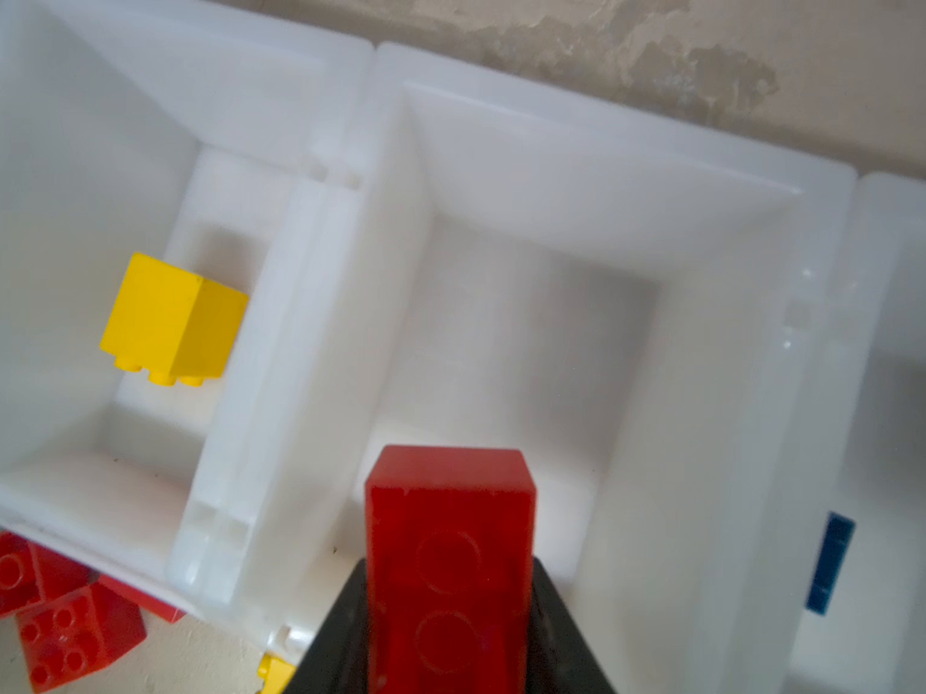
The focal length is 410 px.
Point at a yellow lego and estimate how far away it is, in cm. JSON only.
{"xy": [170, 319], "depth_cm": 15.8}
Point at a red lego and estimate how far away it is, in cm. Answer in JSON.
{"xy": [448, 519], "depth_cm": 7.3}
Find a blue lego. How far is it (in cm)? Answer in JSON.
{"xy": [829, 562], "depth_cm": 13.7}
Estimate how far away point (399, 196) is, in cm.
12.9
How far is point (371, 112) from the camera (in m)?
0.11
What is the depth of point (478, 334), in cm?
17.4
